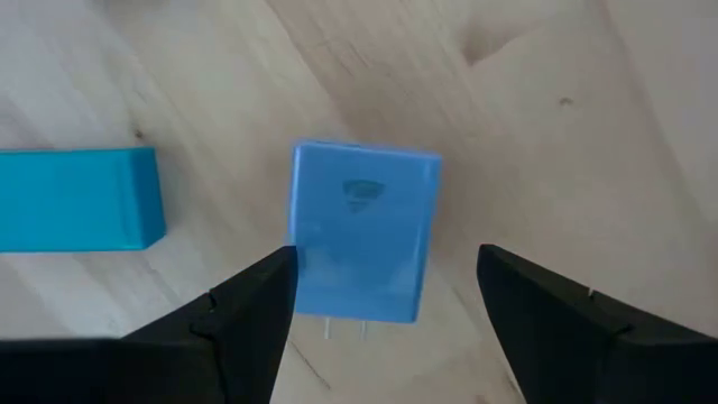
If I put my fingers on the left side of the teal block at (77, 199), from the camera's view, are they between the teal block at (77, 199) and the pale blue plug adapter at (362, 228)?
no
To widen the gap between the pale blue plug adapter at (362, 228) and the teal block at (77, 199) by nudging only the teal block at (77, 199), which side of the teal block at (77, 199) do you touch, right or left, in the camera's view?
right
